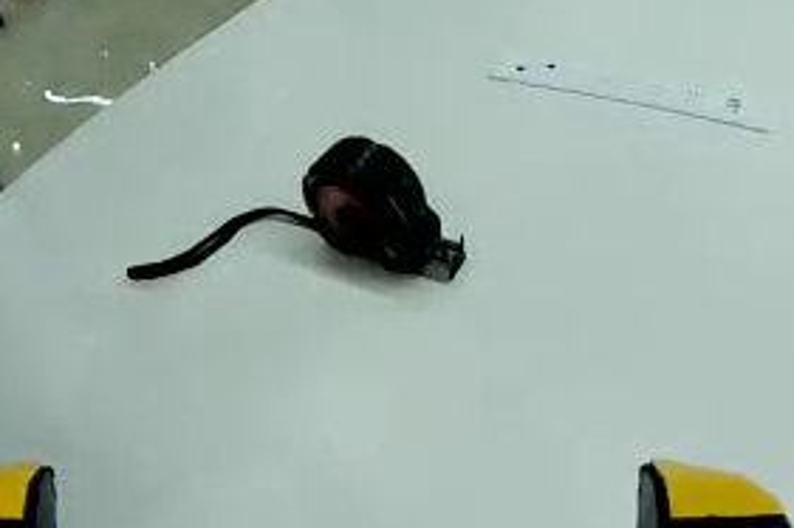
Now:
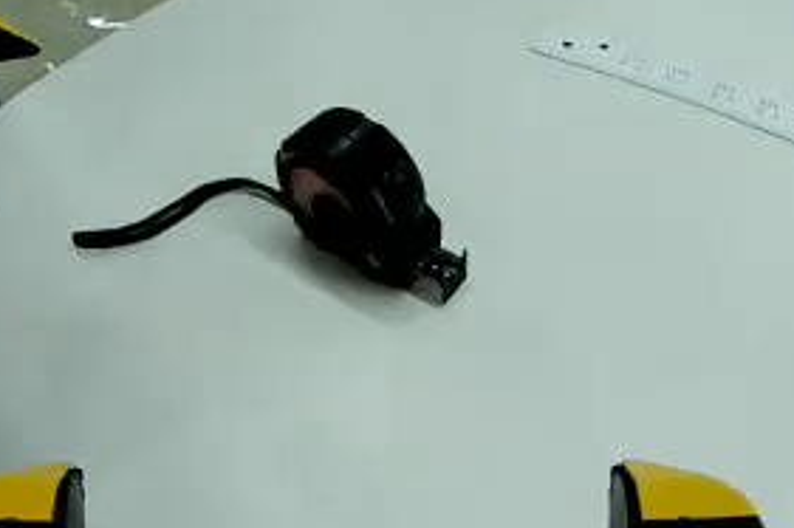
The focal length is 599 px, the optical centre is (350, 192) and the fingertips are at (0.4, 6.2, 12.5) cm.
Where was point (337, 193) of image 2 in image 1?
[358, 203]
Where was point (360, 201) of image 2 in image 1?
[377, 207]
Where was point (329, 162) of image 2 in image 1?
[349, 179]
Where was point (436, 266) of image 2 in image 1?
[440, 252]
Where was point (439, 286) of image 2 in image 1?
[445, 267]
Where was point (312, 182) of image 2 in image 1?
[336, 196]
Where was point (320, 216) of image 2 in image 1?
[344, 224]
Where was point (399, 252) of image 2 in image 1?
[410, 243]
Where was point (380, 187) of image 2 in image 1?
[393, 193]
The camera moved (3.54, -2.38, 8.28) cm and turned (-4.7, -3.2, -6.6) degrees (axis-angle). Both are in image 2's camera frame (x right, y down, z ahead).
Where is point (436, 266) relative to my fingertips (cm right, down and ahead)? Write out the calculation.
In image 1: (440, 252)
Lens distortion: small
With the camera's turn undone = (440, 252) rotated by (4.7, 3.2, 6.6) degrees = (469, 215)
Shift in y = 215 - 266 = -51 px
Pixels from centre = 215 - 192 = 23 px
Depth = (focal length * move down - pixels from centre * move ahead) / shift = (599 * (-2.38) - 23 * 8.28) / (-51) = (-1425.62 - 190.44) / (-51) = -1616.06 / (-51) = 31.7 cm
Right of the camera = (x - centre x) * depth / focal length = (436 - 350) * 31.7 / 599 = 4.6 cm
Down from the camera = (y - centre y) * depth / focal length = (266 - 192) * 31.7 / 599 = 3.9 cm
From the fingertips = (right, down, depth) - fingertips = (4.6, 3.9, 31.7) - (0.4, 6.2, 12.5) = (4.2, -2.3, 19.2) cm
Would closing now pinch that exact spot? no
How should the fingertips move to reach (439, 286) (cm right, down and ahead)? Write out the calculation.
In image 1: (445, 267)
Lens distortion: small
With the camera's turn undone = (445, 267) rotated by (4.7, 3.2, 6.6) degrees = (472, 230)
Shift in y = 230 - 286 = -56 px
Pixels from centre = 230 - 192 = 38 px
Depth = (focal length * move down - pixels from centre * move ahead) / shift = (599 * (-2.38) - 38 * 8.28) / (-56) = (-1425.62 - 314.64) / (-56) = -1740.26 / (-56) = 31.1 cm
Right of the camera = (x - centre x) * depth / focal length = (439 - 350) * 31.1 / 599 = 4.6 cm
Down from the camera = (y - centre y) * depth / focal length = (286 - 192) * 31.1 / 599 = 4.9 cm
From the fingertips = (right, down, depth) - fingertips = (4.6, 4.9, 31.1) - (0.4, 6.2, 12.5) = (4.2, -1.3, 18.6) cm
Would closing now pinch that exact spot? no
